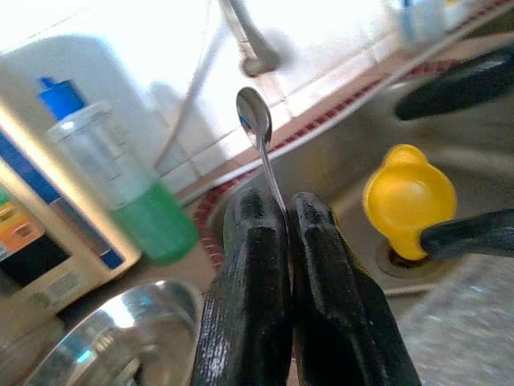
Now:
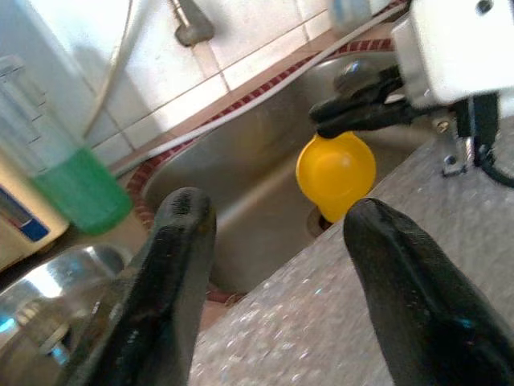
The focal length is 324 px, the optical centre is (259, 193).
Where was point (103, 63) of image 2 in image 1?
[175, 97]
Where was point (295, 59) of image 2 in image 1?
[362, 83]
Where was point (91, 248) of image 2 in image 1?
[160, 282]
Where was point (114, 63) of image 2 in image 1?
[185, 98]
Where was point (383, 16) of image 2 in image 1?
[462, 32]
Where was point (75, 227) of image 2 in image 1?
[146, 257]
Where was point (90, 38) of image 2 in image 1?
[165, 75]
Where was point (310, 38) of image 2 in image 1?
[377, 61]
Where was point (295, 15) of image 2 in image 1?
[361, 40]
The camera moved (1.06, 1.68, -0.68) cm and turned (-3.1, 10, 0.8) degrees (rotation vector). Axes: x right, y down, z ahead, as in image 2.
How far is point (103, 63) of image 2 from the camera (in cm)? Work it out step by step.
In image 1: (175, 97)
Lens distortion: small
Corrected for the turn = (175, 97) rotated by (3.1, -10, -0.8) degrees = (107, 72)
Parallax in y = 72 - 63 = 9 px, too small to triangulate
Estimated depth: about 45.0 cm
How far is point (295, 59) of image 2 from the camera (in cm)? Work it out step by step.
In image 1: (362, 83)
Lens distortion: small
Corrected for the turn = (362, 83) rotated by (3.1, -10, -0.8) degrees = (302, 67)
Parallax in y = 67 - 59 = 8 px, too small to triangulate
Estimated depth: about 57.2 cm
